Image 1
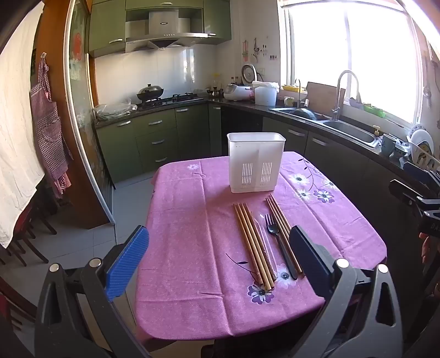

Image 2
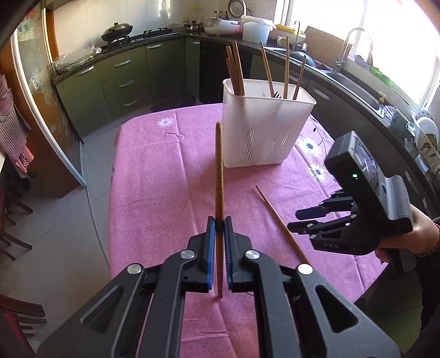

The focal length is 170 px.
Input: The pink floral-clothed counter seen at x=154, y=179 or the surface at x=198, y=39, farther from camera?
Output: The surface at x=198, y=39.
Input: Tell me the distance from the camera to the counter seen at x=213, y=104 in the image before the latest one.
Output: 1.70 metres.
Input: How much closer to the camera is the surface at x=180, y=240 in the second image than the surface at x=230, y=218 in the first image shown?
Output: 0.15 metres.
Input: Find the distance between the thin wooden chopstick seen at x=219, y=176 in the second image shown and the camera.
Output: 0.13 metres.
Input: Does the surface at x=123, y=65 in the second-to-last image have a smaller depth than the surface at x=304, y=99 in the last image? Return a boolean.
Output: False
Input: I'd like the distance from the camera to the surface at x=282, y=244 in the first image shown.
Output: 0.32 metres.
